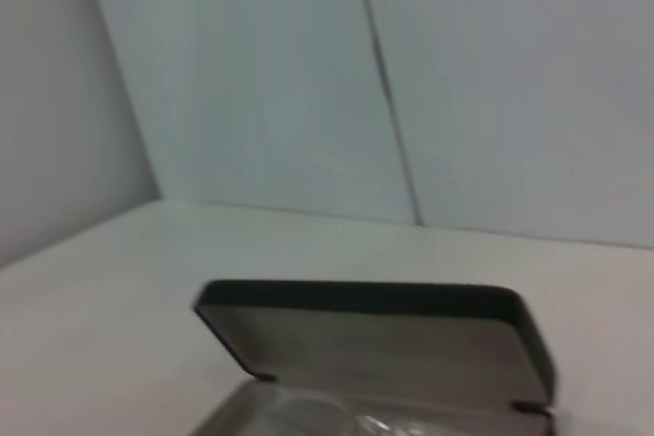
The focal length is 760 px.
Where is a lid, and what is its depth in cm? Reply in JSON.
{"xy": [424, 342], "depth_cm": 31.9}
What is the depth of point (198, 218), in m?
0.80
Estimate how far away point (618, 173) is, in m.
0.46
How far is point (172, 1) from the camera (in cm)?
73.8
